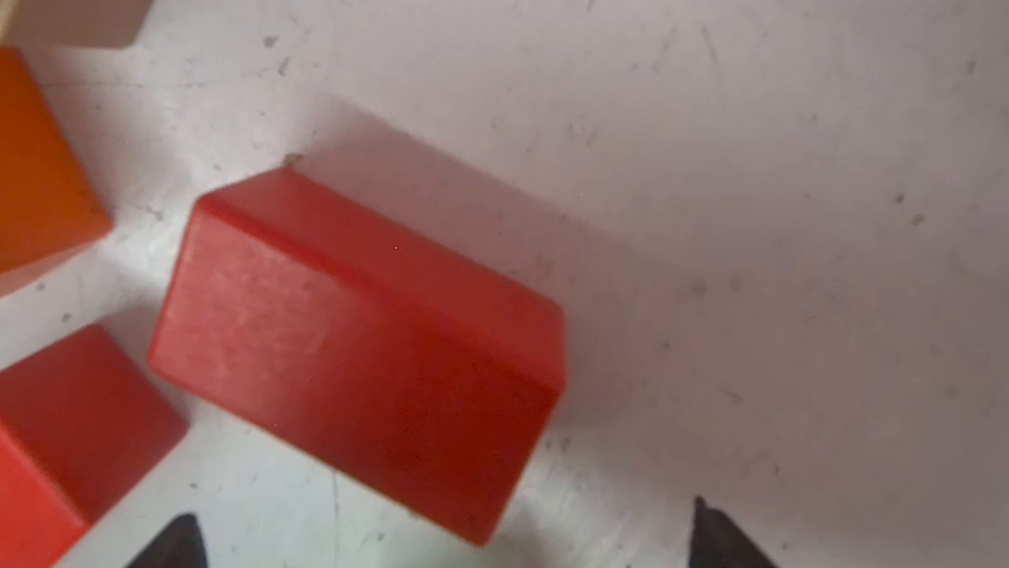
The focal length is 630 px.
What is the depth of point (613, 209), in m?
0.112
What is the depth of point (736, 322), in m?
0.112
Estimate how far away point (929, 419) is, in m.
0.110
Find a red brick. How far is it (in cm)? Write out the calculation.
Location: (352, 349)
Edge pixels: (179, 253), (540, 436)
Size in pixels = sqrt((540 - 179)^2 + (436 - 253)^2) = 405 px
True size: about 5.8 cm
Depth = focal length * true size / size in pixels = 630 * 5.8 / 405 = 9.0 cm
